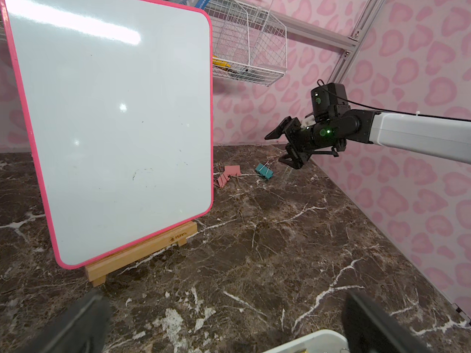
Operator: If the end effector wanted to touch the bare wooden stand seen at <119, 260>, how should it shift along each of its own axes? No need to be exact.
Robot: Left by 16 cm; down by 21 cm; forward by 21 cm.
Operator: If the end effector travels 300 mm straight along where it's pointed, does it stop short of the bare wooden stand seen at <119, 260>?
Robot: No.
